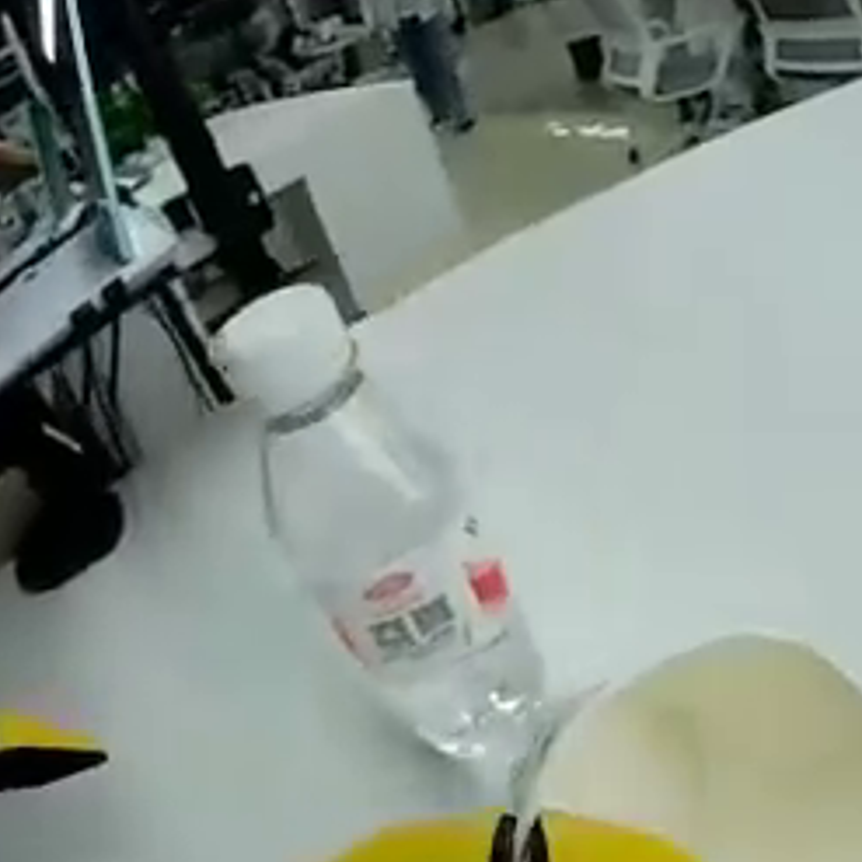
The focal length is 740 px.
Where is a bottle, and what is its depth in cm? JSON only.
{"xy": [375, 528], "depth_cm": 18.6}
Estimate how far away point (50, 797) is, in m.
0.30
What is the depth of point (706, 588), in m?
0.29
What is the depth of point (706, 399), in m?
0.38
